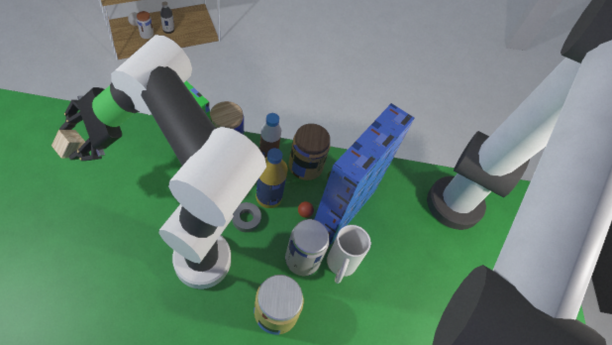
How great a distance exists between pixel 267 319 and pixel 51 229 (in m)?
0.511

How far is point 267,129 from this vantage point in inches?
39.22

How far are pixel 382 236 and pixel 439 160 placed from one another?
1.040 meters

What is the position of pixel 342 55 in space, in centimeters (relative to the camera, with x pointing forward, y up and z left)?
(223.9, 58.7, -17.7)

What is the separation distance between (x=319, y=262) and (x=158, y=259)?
336mm

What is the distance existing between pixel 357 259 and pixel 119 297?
1.574ft

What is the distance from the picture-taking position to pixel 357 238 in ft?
3.101

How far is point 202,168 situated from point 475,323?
33.5 centimetres

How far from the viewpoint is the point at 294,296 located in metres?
0.831

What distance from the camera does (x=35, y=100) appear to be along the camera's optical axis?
3.594 ft

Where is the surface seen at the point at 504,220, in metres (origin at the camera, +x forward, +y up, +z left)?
(1.104, -0.110, -0.458)

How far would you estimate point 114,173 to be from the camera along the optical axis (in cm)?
102.2

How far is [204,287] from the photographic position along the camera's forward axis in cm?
90.7

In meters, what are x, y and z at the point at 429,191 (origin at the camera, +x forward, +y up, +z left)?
(1.098, -0.044, -0.288)

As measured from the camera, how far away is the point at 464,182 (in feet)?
3.215

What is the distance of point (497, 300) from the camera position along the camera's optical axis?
0.408 meters

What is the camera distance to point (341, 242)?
0.978 meters
